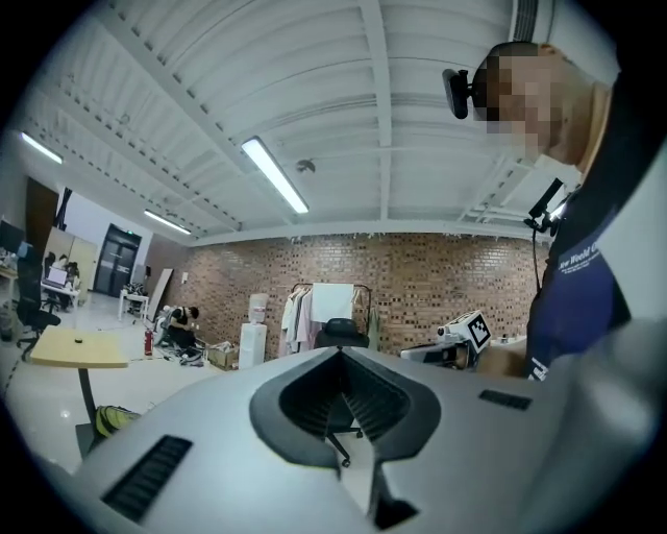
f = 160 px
Question: Tell me the distance from the viewpoint to the spot at [206, 234]. (Unit: feet) Answer in JSON.
Answer: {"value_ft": 12.7}

Question: Estimate, in the real 3D scene, the distance from the spot at [307, 264] to the spot at [402, 192]. (Unit: feet) Answer in JSON.
Answer: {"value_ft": 6.4}

Question: distance from camera to the spot at [216, 193]? (Unit: feet) Answer in JSON.
Answer: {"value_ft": 7.6}

Question: Of the spot at [462, 343] and the spot at [267, 154], which has the smaller depth? Answer in JSON.
Answer: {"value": "spot at [462, 343]"}

